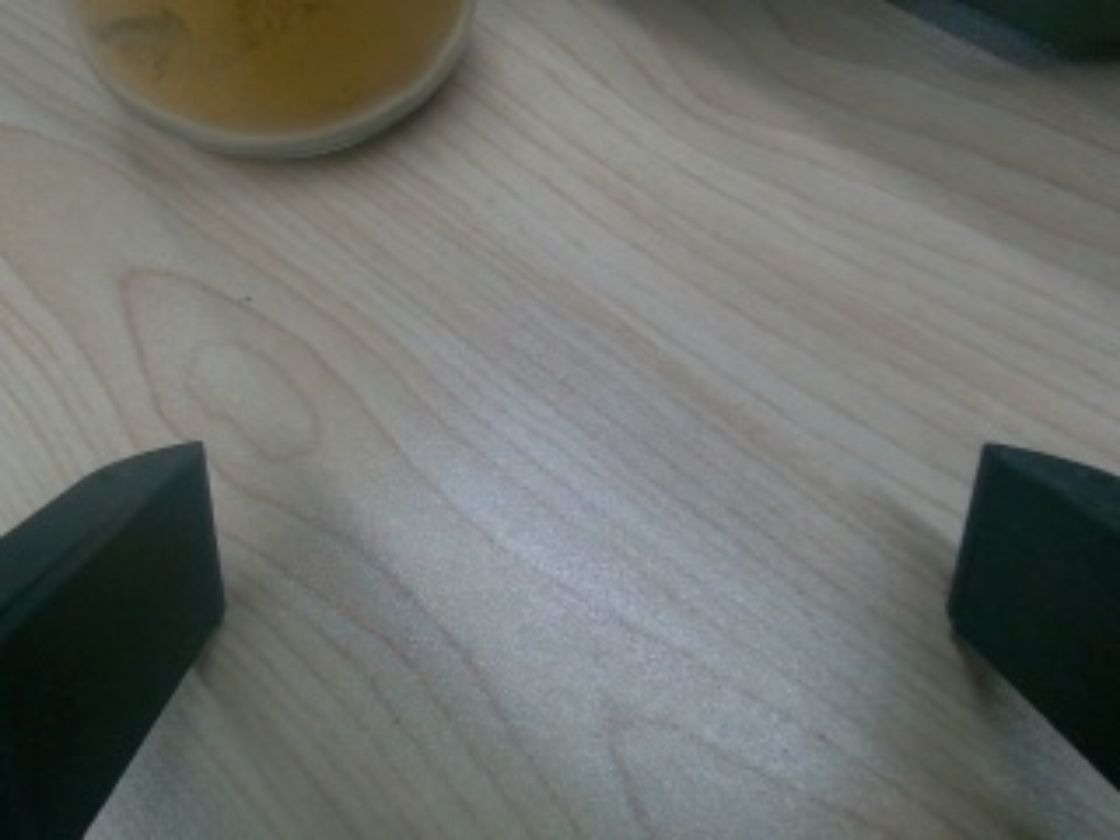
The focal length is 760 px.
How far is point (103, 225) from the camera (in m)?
0.114
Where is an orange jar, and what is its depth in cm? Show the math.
Position in the image: (267, 78)
Opposite edges: (103, 78), (442, 78)
Size in the image = 442 - 103 = 339 px
Physical size ~ 4.8 cm
Depth = focal length * physical size / size in the image = 760 * 4.8 / 339 = 10.8 cm
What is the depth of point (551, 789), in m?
0.078
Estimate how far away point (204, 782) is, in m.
0.078
